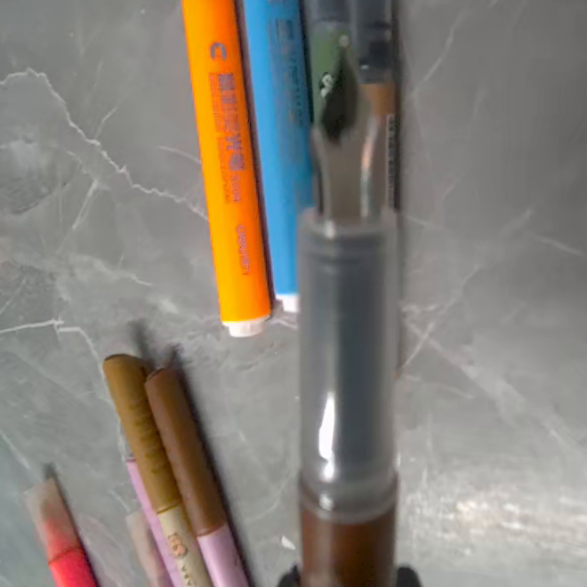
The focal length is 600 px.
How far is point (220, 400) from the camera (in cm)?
22.0
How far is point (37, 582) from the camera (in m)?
0.344
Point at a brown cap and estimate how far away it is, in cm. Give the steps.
Position in the image: (169, 402)
Endpoints: (158, 370), (211, 530)
Apparent span = sqrt((211 - 158)**2 + (530 - 370)**2) = 169 px
True span ~ 5.8 cm
Depth = focal length * true span / apparent span = 600 * 5.8 / 169 = 20.6 cm
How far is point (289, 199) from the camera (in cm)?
16.7
